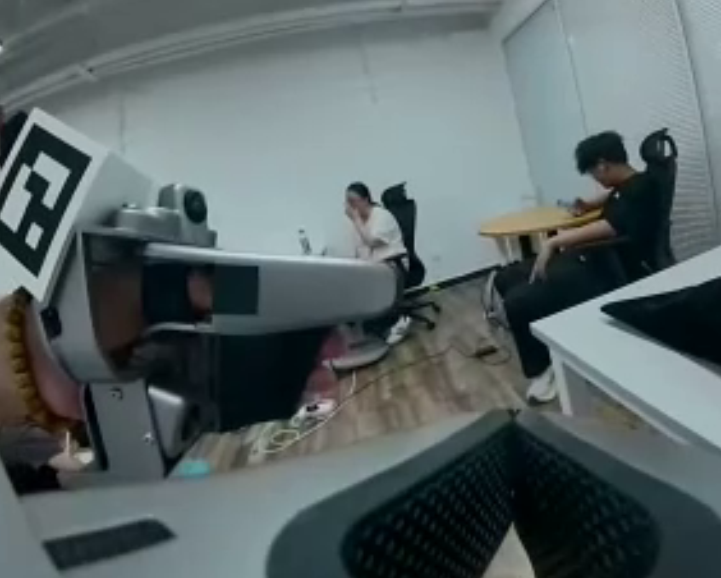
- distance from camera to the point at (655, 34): 1385mm
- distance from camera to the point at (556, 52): 2395mm
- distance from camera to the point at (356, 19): 3109mm
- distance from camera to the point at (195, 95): 3590mm
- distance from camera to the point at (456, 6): 3016mm
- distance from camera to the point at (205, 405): 201mm
